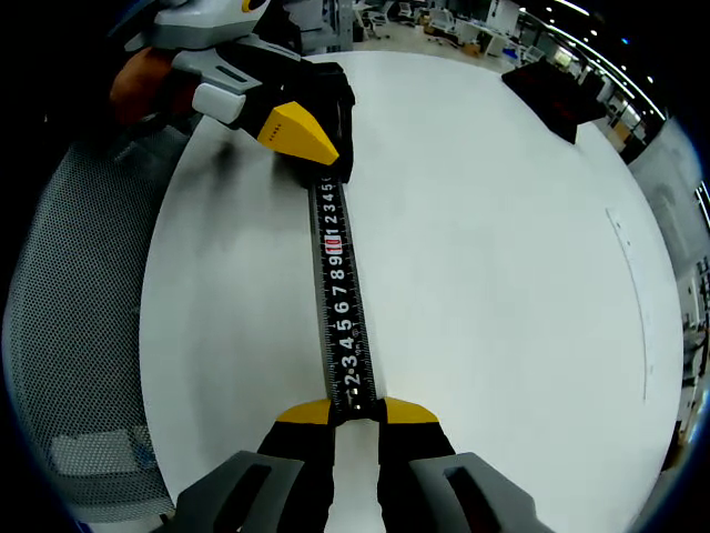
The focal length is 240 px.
1. How wide is the tape measure located at (344, 332), so I know how far to open the claw?
A. 0.9 inches
B. 1.6 inches
A. 0.9 inches
2. Tell me how far into the scene the tape measure located at (344, 332) sits, measured from the camera.
A. 4.6 inches
B. 2.8 inches
C. 1.7 inches
D. 1.1 inches
A. 4.6 inches
